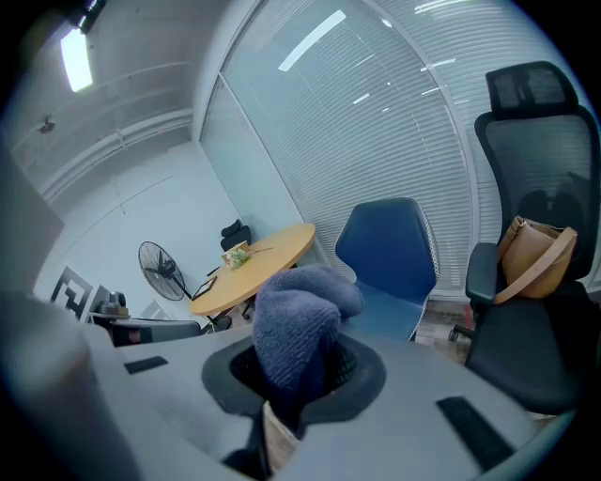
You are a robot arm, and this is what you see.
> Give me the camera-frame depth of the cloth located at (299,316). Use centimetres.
6.7 cm.
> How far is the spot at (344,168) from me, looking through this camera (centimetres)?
71.3 cm.
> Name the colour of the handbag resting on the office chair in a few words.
Tan brown
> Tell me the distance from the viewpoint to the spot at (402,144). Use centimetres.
46.7 cm.
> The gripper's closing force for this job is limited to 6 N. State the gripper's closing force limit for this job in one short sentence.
The closing force limit is 6 N.
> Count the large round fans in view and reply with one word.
One
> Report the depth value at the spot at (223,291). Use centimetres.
60.8 cm.
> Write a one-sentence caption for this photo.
A gripper holds a bunched cloth in an office with chairs, a wooden table and glass walls with blinds.
